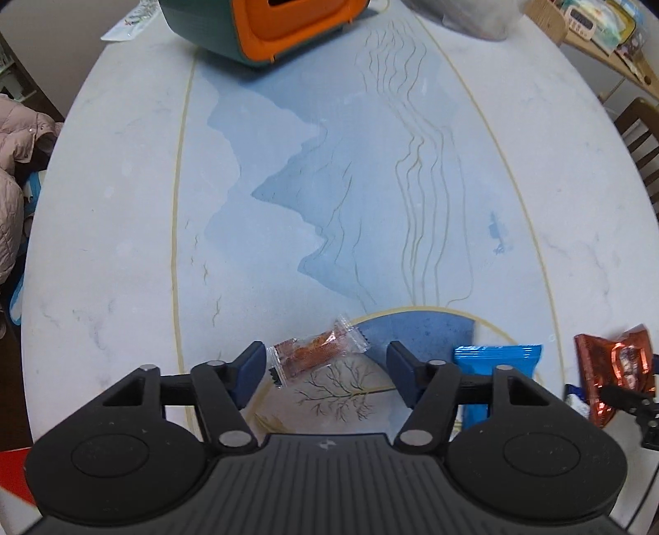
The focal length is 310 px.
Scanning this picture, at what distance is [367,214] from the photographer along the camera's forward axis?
0.218 m

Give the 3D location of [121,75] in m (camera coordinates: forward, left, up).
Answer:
(0.256, 0.251, 0.244)

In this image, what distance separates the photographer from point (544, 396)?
66 millimetres

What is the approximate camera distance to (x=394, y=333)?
0.648 ft

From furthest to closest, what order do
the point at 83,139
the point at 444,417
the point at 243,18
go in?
the point at 83,139, the point at 243,18, the point at 444,417

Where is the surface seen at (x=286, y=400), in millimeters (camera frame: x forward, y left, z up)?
(184, 25, -80)

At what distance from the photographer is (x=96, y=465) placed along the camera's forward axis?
40 mm

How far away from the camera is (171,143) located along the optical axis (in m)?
0.229

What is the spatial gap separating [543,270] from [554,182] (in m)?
0.103

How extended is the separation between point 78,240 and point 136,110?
0.146m

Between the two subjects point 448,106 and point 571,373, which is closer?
point 571,373

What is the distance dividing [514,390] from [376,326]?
123 millimetres

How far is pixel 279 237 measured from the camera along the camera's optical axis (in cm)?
21.1

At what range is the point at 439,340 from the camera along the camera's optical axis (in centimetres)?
19.7

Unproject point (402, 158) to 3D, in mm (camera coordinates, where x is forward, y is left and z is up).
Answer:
(232, -62, 94)

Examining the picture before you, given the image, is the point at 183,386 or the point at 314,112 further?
the point at 314,112

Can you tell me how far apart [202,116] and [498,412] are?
0.293 metres

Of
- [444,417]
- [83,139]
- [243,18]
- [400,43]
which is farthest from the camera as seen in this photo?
[400,43]

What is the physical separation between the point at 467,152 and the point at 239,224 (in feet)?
0.665

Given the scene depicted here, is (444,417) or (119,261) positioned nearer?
(444,417)

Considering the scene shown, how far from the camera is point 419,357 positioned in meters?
0.194

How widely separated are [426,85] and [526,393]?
29.7cm

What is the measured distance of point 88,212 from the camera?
0.690 feet
